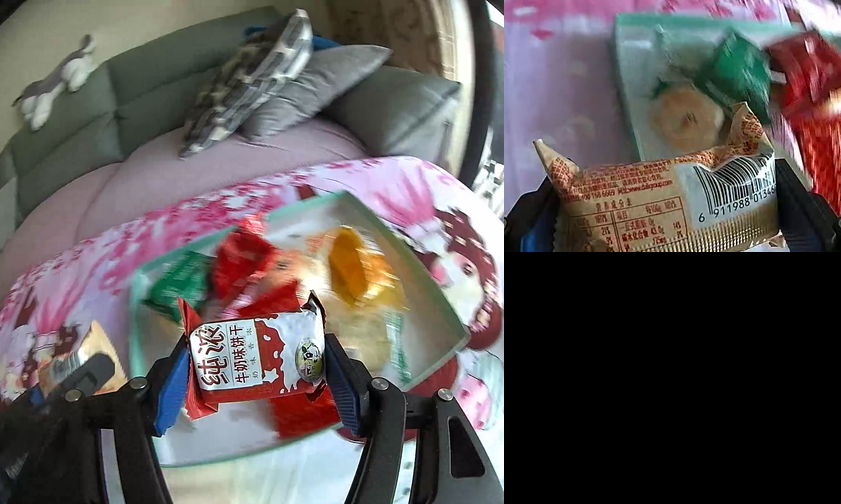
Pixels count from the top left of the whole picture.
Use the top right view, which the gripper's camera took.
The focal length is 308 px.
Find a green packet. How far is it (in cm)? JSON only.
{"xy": [738, 69], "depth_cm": 18.4}
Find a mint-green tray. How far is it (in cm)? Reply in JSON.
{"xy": [621, 60], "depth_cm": 22.4}
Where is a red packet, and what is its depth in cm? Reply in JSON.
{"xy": [816, 80], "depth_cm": 20.2}
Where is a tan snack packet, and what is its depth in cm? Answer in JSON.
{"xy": [666, 214], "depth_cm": 7.8}
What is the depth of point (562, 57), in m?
0.23
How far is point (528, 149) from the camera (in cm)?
17.5
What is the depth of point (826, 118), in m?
0.20
